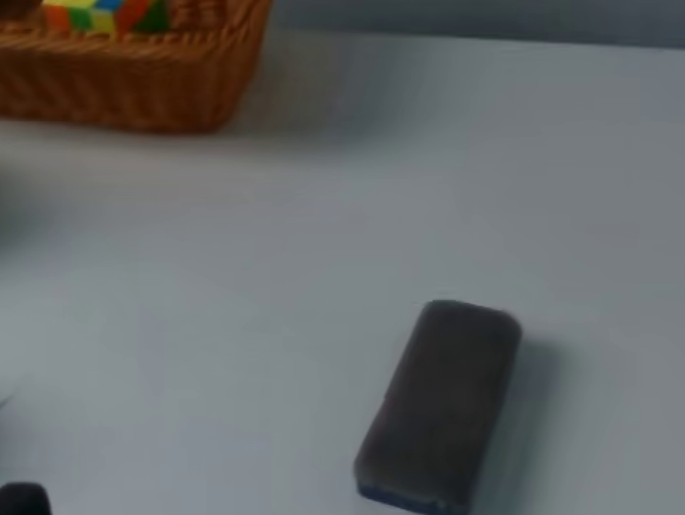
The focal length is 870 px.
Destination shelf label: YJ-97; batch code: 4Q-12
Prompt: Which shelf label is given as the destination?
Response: YJ-97

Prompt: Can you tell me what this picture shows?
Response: A dark rounded block lies on a pale surface, with a brown wicker basket holding a colourful puzzle cube near the top left.

Prompt: Let me know the depth of the grey eraser block near x=439, y=404. Use m. Just the number.
Response: 0.400

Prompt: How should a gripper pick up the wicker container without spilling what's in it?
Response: Grip it firmly by the rim and keep it level while lifting.

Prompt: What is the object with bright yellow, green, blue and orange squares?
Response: It looks like a colourful puzzle cube.

Prompt: The grey eraser block near x=439, y=404 and the basket near x=103, y=80: distance? Use m. Just the number.
Response: 0.298

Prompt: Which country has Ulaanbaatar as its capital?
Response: Mongolia

